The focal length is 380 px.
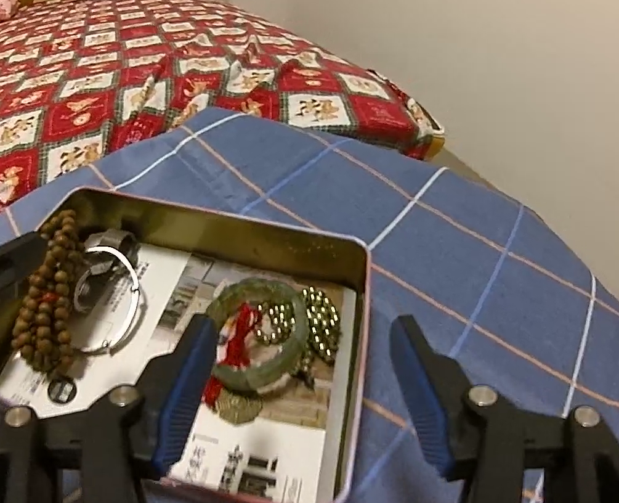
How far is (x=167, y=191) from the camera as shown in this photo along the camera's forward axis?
0.289 metres

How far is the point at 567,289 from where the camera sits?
0.856 feet

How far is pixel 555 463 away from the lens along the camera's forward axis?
0.203 ft

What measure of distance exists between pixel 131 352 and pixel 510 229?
0.316 m

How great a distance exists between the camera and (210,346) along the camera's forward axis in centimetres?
10.8

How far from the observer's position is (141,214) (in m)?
0.229

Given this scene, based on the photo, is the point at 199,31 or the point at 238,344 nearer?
the point at 238,344

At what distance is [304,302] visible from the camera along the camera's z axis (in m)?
0.203

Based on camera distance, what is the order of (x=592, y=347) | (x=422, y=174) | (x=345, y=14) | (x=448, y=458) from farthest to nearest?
1. (x=345, y=14)
2. (x=422, y=174)
3. (x=592, y=347)
4. (x=448, y=458)

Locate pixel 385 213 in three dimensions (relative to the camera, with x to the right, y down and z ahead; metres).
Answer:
(0.063, -0.031, 0.306)

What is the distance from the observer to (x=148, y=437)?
0.067 meters

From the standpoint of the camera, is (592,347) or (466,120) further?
(466,120)

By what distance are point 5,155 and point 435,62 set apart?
1498 mm

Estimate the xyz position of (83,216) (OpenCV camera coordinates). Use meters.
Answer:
(-0.156, -0.022, 0.227)

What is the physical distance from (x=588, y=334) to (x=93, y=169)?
1.433 ft

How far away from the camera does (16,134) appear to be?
32.6cm

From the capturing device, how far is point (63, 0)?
1252 millimetres

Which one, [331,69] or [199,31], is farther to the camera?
[199,31]

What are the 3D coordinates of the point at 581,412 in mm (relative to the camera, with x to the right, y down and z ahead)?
(63, 39, 65)

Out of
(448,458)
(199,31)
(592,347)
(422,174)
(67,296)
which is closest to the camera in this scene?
(448,458)

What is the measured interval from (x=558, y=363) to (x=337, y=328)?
0.162m

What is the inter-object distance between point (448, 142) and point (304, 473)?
1510 millimetres

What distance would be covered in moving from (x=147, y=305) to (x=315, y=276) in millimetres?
108
